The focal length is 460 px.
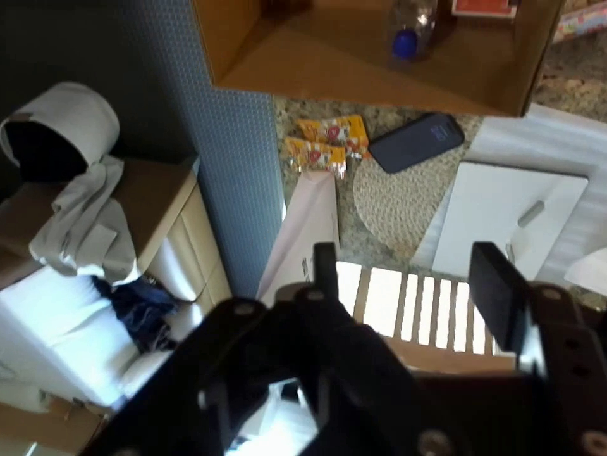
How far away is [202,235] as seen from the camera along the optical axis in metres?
2.56

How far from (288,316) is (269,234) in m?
2.57

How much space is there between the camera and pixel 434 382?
0.310 feet

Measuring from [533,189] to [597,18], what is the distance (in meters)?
0.26

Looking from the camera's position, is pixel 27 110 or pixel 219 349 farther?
pixel 27 110

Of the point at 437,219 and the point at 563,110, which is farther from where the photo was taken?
the point at 437,219

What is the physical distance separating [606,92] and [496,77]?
0.17 m

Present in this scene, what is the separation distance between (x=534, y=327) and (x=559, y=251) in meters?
0.84

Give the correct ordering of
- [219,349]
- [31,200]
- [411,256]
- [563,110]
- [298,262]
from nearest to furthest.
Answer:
[219,349], [563,110], [298,262], [411,256], [31,200]

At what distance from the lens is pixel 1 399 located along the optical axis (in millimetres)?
3059

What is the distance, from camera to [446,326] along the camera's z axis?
46.72 inches

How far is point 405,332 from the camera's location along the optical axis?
3.892ft

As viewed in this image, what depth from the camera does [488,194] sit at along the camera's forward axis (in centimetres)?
78.1

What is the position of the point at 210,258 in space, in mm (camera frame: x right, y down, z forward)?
(-539, 179, 2736)

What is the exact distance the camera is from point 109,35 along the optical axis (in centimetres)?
195.0

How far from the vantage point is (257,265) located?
9.664 feet

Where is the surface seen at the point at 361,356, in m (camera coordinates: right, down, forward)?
(0.012, 0.026, 0.093)

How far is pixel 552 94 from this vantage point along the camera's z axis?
0.64 metres

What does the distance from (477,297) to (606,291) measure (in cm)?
82.0

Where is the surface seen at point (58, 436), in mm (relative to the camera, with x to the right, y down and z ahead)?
(-1630, 1386, 3162)

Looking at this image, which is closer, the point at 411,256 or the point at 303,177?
the point at 303,177

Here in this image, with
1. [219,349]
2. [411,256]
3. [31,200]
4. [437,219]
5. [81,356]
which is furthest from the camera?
[81,356]

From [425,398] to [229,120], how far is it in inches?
84.68
